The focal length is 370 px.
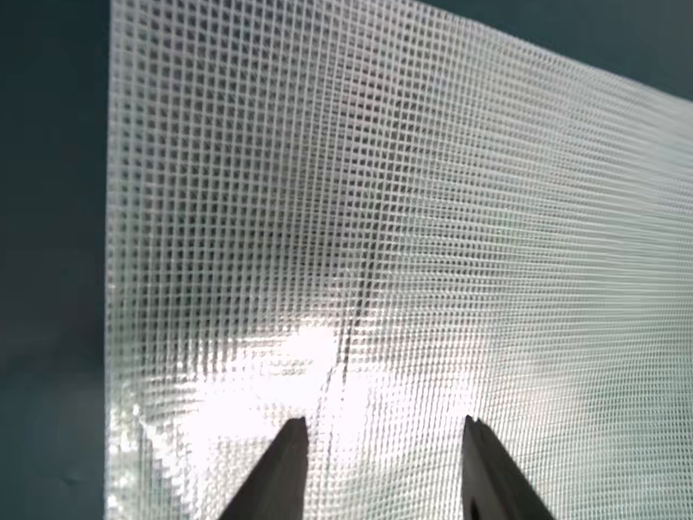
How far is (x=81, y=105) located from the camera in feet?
0.33

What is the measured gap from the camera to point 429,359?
14.3cm

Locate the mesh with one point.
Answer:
(381, 171)

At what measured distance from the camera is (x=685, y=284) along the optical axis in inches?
6.56

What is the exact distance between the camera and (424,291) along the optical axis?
0.446 feet

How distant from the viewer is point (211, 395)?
5.00 inches

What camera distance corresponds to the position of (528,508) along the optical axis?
2.54 inches

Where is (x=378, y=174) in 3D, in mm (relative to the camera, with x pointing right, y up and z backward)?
(12, 27, -123)

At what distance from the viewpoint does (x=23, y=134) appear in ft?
0.33

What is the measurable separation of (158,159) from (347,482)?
125mm

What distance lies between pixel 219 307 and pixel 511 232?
10.7 cm

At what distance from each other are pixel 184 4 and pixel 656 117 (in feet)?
0.61

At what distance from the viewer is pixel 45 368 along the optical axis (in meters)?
0.11

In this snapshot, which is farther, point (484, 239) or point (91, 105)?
point (484, 239)

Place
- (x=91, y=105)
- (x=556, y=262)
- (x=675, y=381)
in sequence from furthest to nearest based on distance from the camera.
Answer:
(x=675, y=381) → (x=556, y=262) → (x=91, y=105)

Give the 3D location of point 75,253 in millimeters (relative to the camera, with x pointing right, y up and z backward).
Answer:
(-71, 2, -109)

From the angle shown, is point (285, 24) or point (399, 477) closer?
point (285, 24)

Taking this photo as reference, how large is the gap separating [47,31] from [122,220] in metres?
0.04
